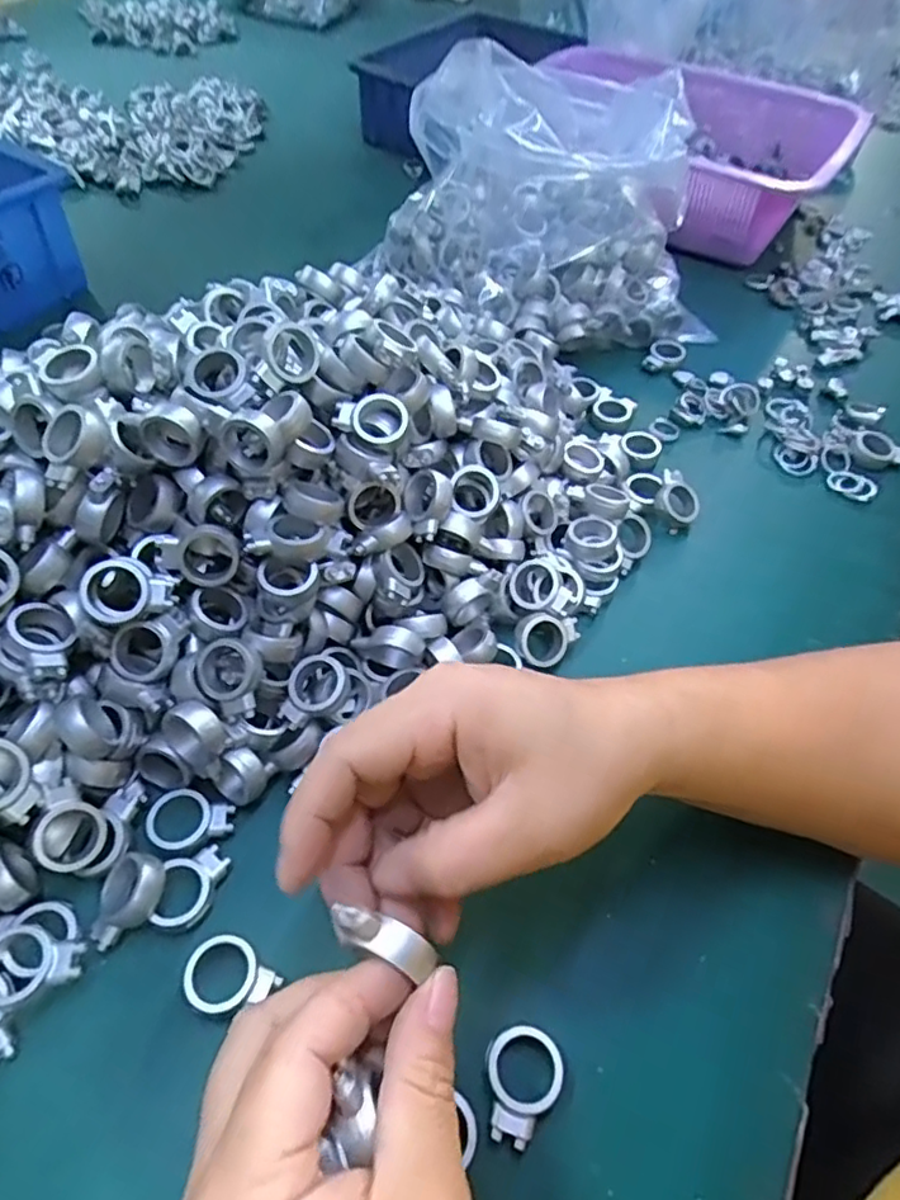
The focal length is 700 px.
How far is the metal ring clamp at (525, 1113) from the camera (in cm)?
24.1
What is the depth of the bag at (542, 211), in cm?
48.5
